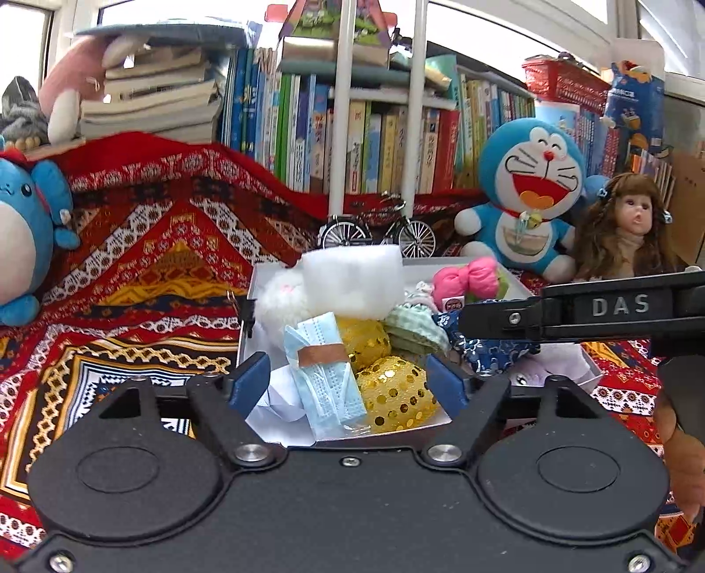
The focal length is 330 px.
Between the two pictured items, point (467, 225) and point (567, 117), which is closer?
point (467, 225)

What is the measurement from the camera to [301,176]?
459 mm

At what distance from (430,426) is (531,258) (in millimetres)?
373

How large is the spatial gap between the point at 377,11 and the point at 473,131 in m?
0.275

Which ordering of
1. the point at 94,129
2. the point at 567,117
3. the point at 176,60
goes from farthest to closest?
the point at 567,117
the point at 176,60
the point at 94,129

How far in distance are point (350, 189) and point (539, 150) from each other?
289 mm

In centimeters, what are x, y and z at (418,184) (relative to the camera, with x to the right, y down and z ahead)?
(10.8, -14.8, 49.9)

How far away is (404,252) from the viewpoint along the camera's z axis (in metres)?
0.472

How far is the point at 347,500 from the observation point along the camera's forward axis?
0.156 ft

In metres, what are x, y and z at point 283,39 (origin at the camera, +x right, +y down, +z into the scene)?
(-0.096, -0.342, 0.373)

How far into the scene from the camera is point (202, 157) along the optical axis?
1.121 ft

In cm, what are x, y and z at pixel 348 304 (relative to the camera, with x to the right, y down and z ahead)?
(-0.2, 1.8, 23.0)

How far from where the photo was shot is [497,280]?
278 mm

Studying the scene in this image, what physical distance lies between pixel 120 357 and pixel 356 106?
1.427 ft

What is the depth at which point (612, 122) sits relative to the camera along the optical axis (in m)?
0.546

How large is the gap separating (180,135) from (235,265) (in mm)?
182

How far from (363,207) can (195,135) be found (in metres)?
0.255

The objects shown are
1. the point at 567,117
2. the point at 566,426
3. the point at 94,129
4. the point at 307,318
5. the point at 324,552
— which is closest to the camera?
the point at 324,552

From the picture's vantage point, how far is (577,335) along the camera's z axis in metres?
0.103

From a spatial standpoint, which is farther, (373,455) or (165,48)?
(165,48)

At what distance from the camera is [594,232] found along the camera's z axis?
1.282ft

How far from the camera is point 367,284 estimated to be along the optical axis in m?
0.228

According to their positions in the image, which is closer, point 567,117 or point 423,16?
point 423,16
